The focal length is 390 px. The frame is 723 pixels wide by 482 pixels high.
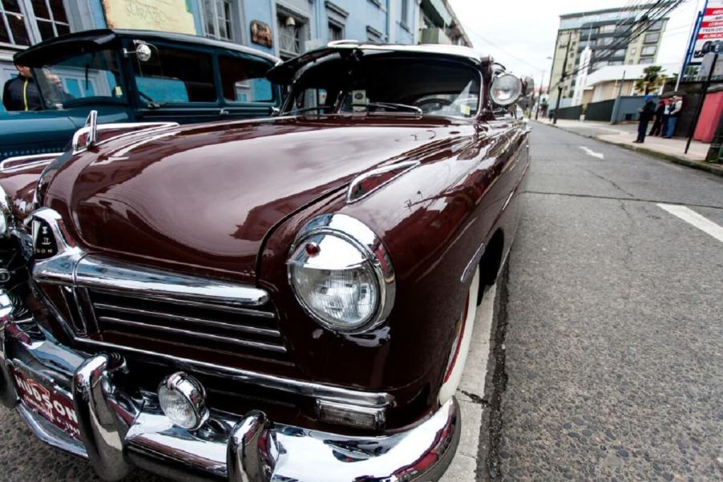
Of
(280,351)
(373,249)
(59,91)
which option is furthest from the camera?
(59,91)

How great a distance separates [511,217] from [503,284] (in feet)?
2.24

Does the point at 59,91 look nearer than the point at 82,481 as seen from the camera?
No

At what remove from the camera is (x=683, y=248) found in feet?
11.4

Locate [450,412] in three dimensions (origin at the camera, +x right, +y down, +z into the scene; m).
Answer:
(0.23, 0.45, 1.02)

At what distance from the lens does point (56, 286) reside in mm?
1219

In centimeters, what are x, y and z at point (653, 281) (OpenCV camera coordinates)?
(215, 30, 285)

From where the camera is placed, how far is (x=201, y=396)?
1.00 metres

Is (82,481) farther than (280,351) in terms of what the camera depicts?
Yes

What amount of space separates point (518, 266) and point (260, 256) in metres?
2.67

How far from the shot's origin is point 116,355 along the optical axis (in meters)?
1.11

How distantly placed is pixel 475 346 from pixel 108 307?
171 cm

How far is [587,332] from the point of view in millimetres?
2240

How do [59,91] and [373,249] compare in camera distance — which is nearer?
[373,249]

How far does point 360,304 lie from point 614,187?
663 cm

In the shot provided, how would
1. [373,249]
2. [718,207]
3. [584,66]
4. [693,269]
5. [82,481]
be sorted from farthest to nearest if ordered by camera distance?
[584,66], [718,207], [693,269], [82,481], [373,249]

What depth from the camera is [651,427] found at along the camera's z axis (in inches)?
62.2

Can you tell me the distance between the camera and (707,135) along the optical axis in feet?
42.5

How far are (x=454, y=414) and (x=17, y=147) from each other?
11.5 feet

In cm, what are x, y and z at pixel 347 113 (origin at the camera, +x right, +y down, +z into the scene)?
(-9, -79, 240)

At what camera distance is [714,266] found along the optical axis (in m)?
3.08

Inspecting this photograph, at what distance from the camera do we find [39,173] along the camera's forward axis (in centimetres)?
177

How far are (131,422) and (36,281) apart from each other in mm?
573
